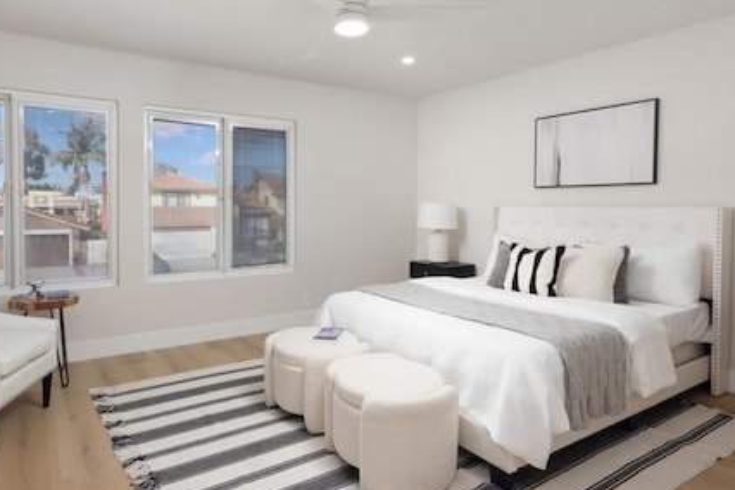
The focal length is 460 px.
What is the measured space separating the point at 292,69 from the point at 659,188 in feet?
10.2

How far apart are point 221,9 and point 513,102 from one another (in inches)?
113

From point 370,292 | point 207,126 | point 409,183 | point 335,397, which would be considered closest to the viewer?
point 335,397

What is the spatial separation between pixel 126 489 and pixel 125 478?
0.27 ft

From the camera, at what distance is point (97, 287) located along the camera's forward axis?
11.4ft

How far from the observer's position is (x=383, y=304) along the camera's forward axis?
3.02m

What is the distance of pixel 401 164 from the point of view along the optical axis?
538cm

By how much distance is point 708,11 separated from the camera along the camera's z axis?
3176mm

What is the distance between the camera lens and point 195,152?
13.2 feet

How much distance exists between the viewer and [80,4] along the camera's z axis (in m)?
2.56

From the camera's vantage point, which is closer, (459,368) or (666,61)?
(459,368)

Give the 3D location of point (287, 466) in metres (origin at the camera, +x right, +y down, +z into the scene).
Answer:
(-0.41, 1.07, 2.24)

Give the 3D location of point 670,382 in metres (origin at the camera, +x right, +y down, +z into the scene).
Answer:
(1.64, 0.74, 2.83)

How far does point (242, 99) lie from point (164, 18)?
4.28 ft

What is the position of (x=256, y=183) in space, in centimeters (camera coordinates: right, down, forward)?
(-114, -62, 442)

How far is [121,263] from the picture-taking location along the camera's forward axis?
3.59 meters

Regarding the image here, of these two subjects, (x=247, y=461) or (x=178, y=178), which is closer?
(x=247, y=461)

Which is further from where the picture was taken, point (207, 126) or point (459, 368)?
point (207, 126)

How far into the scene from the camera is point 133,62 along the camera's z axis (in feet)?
11.5

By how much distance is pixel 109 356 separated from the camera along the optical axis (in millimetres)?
3552

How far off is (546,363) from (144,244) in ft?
10.3

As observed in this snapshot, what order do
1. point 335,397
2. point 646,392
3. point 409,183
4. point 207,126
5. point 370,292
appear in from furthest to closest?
point 409,183, point 207,126, point 370,292, point 646,392, point 335,397

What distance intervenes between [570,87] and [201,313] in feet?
12.4
